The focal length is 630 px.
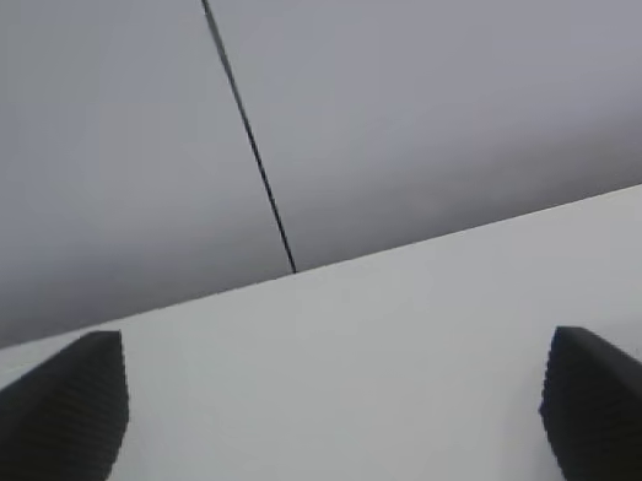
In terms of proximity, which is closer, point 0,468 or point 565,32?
point 0,468

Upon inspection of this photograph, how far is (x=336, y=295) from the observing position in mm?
488

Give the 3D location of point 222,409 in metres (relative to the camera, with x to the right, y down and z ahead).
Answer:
(-0.066, 0.113, 0.432)

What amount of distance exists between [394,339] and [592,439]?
0.34m

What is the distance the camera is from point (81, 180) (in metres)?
0.51

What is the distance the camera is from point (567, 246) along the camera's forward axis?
1.548ft

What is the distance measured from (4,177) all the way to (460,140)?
364 mm

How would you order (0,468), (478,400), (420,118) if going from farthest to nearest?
(420,118) → (478,400) → (0,468)

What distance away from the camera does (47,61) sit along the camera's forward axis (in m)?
0.44

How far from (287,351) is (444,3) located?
275 mm

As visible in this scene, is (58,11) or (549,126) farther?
(549,126)

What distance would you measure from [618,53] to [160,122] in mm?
365

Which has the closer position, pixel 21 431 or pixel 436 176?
pixel 21 431

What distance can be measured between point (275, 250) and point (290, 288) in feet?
0.27

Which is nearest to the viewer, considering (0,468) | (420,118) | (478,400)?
(0,468)

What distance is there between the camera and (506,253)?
0.48m

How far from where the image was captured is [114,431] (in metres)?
0.12

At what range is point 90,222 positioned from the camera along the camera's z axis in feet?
1.74

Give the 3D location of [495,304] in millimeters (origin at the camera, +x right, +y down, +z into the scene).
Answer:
(123, 45, 446)

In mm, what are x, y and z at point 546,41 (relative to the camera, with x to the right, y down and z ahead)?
(175, -155, 485)

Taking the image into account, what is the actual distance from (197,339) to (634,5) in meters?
0.42

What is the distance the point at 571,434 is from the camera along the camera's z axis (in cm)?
11.5

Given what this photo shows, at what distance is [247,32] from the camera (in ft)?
1.47
